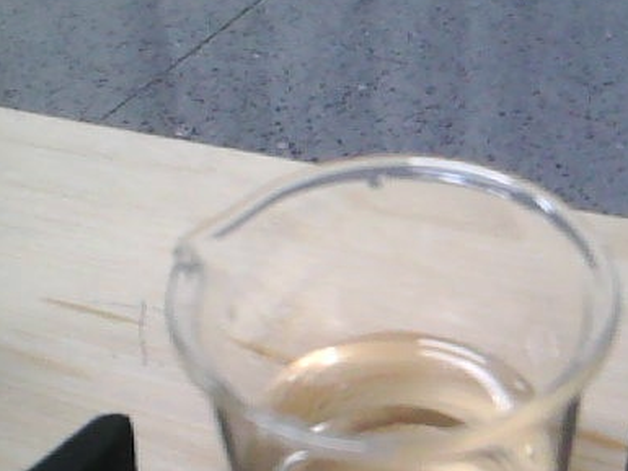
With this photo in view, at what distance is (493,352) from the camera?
15.2cm

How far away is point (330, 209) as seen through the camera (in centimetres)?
14.8

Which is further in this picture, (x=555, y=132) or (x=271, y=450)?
(x=555, y=132)

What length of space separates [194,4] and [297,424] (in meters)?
0.326

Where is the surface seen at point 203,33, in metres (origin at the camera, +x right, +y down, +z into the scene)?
(-0.047, -0.087, 0.353)

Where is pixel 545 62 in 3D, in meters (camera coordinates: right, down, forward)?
(0.091, -0.068, 0.309)

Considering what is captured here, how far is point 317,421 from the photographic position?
13.4cm

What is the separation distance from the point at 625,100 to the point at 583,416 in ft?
0.559

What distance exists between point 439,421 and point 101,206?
11.7 cm

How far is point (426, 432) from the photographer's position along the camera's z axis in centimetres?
13.2

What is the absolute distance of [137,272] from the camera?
190 mm

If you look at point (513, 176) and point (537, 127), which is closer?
point (513, 176)

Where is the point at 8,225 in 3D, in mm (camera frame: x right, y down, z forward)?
(-76, -2, 211)

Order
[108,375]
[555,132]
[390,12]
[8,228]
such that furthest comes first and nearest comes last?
[390,12] > [555,132] > [8,228] > [108,375]

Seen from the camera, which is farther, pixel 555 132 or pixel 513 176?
pixel 555 132

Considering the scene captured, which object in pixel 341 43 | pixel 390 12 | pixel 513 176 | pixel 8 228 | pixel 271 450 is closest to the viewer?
pixel 271 450

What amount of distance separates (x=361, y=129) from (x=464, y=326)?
0.133 meters

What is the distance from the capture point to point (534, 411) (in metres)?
0.103

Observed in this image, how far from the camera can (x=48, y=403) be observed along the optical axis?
15.9 centimetres

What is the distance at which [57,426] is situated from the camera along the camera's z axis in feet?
0.506

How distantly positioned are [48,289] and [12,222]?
3.2 centimetres

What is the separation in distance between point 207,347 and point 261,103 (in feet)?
0.531

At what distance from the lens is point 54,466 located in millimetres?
98
